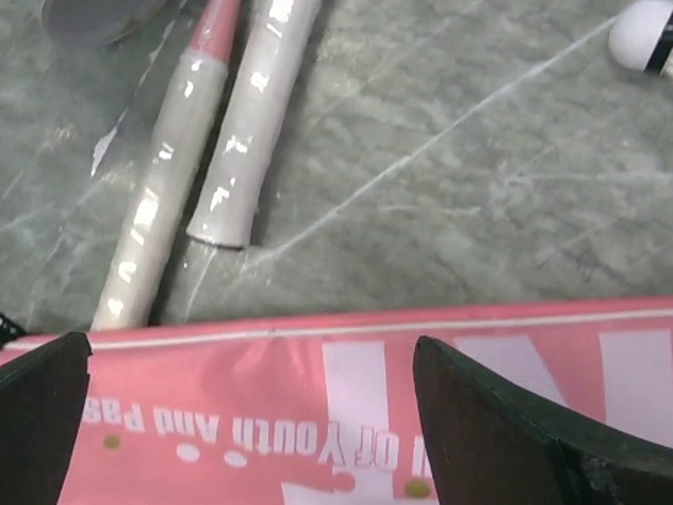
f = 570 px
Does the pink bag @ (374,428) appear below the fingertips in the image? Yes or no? Yes
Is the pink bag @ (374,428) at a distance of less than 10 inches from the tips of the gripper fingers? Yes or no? Yes
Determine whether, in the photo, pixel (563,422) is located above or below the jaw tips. Below
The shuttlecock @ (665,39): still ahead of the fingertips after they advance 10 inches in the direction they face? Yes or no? No
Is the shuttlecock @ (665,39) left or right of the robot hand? Right
